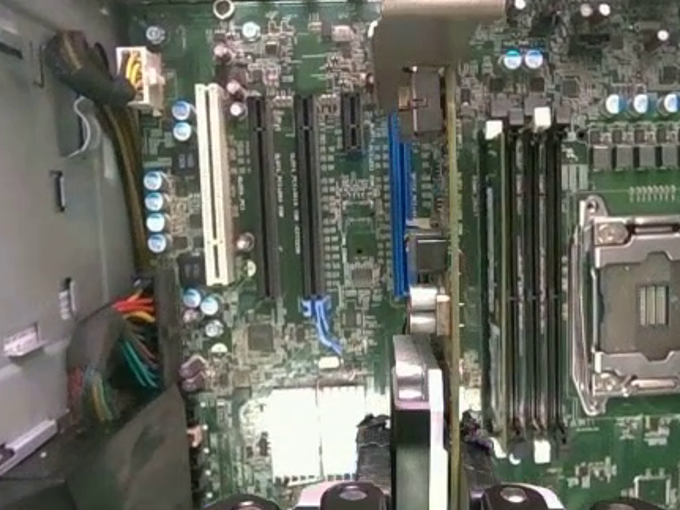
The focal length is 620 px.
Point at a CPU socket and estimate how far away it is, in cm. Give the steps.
Position in the image: (650, 319)
Endpoints: (649, 216), (652, 394)
Size in the image = √((652 - 649)² + (394 - 216)²) = 178 px
True size ≈ 8.3 cm
Depth = focal length × true size / size in the image = 620 × 8.3 / 178 = 28.9 cm
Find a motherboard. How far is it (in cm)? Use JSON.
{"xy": [647, 120], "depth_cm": 28.1}
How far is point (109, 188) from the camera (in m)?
0.261
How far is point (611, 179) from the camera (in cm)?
28.3
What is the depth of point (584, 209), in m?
0.284
